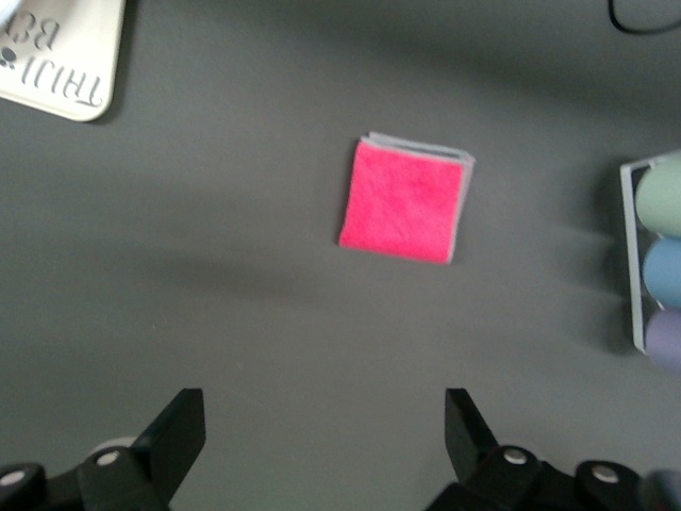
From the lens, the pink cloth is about 16.9 inches away.
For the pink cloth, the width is 4.7 inches.
